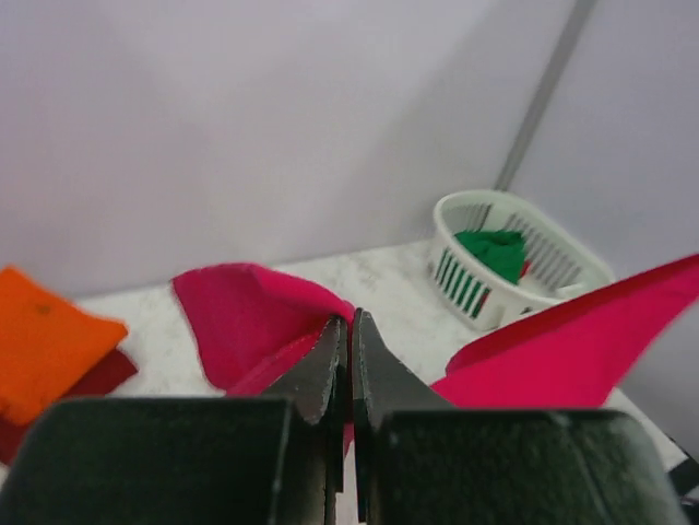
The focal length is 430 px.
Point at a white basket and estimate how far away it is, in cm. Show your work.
Pixel: (564, 272)
Opposite edges: (433, 277), (560, 227)
Span in pixels = sqrt((560 - 433)^2 + (277 - 227)^2) = 136 px
Actual span ≈ 33.6 cm
Distance = focal length * actual span / span in pixels = 430 * 33.6 / 136 = 106.2 cm
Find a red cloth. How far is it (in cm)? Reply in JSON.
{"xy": [115, 369], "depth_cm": 63.7}
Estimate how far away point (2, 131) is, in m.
0.584
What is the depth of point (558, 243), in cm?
102.0
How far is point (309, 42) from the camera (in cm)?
69.5
